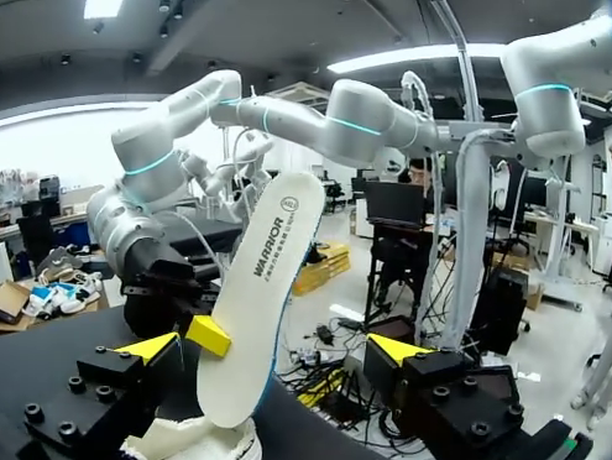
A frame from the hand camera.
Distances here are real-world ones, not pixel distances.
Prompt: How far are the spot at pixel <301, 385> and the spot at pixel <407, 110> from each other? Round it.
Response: around 1.28 meters

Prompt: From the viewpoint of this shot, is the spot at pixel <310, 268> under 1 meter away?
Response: no

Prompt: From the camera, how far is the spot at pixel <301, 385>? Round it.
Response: around 1.18 meters

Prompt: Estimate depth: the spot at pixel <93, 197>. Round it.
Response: around 0.36 meters

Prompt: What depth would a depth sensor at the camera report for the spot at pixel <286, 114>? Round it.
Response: around 0.55 meters

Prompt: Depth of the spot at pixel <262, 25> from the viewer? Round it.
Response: around 2.97 meters

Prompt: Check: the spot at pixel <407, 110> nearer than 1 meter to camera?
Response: yes

